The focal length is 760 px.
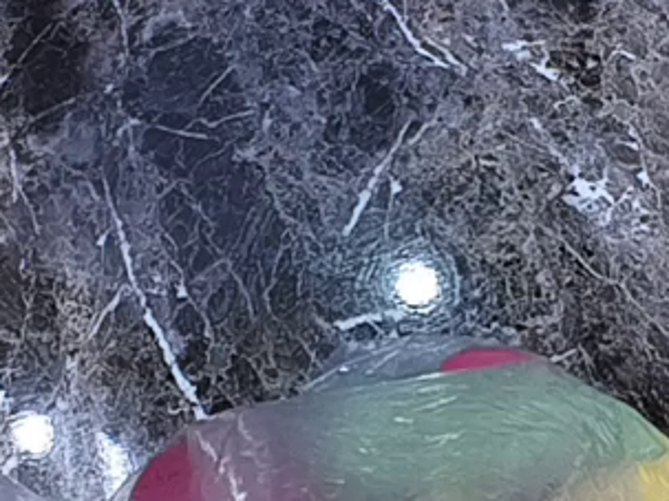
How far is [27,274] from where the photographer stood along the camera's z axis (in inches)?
18.51

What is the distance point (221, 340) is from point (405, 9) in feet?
0.837

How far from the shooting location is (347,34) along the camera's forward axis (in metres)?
0.501

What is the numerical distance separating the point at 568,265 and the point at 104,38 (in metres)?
0.381

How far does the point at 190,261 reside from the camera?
448mm

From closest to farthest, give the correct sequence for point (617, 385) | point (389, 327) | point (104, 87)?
point (617, 385) < point (389, 327) < point (104, 87)

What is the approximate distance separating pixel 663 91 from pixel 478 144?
0.407 feet

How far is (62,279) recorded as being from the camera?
1.519 ft

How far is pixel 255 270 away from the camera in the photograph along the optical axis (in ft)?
1.433

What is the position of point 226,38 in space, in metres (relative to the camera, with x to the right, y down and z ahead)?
(-0.079, -0.150, 0.522)

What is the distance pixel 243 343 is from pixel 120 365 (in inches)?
3.03

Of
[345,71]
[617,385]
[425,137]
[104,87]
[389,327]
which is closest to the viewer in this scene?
[617,385]

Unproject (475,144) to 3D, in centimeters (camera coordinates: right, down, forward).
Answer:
(8.4, -6.3, 44.2)

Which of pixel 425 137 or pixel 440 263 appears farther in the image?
pixel 425 137

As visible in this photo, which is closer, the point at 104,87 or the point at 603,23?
the point at 603,23

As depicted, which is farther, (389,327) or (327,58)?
(327,58)

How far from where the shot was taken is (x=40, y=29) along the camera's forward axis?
0.575m

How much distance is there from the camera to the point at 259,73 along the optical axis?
0.501 meters

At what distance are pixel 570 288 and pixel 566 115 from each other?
0.113 m

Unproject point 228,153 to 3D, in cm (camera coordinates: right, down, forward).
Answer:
(-6.8, -6.1, 47.7)

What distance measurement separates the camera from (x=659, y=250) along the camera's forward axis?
390 millimetres

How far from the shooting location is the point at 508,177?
1.406ft

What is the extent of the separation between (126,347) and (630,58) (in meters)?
0.359
